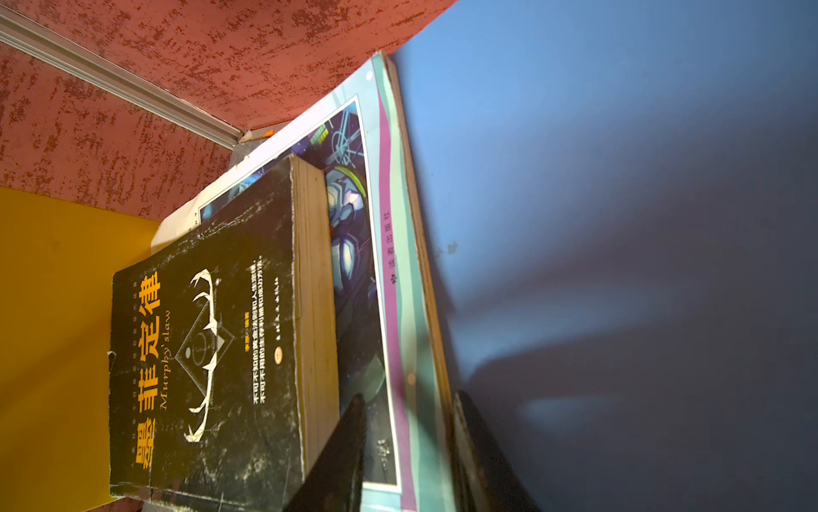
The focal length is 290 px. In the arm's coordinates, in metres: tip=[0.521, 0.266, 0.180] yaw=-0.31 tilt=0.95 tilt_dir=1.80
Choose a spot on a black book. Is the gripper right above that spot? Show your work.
Black book: at (223, 359)
Going straight down, the gripper lands at: (411, 410)
Offset right in the image ≈ -0.099 m
Offset up in the image ≈ 0.014 m
Image right, in the arm's axes = (cos(yaw), sin(yaw)) = (cos(-0.31), sin(-0.31)) = (0.952, -0.305)
Image up, in the arm's axes = (-sin(yaw), cos(yaw)) = (0.305, 0.952)
Move = offset right × image right + offset up × image up = -0.099 × (0.952, -0.305) + 0.014 × (0.305, 0.952) = (-0.090, 0.044) m
Target = tip + move = (0.521, 0.266) + (-0.090, 0.044) = (0.431, 0.310) m
Length of the move = √((-0.090)² + 0.044²) = 0.100 m
Lined up (within 0.02 m)? 0.100 ≥ 0.02, so no
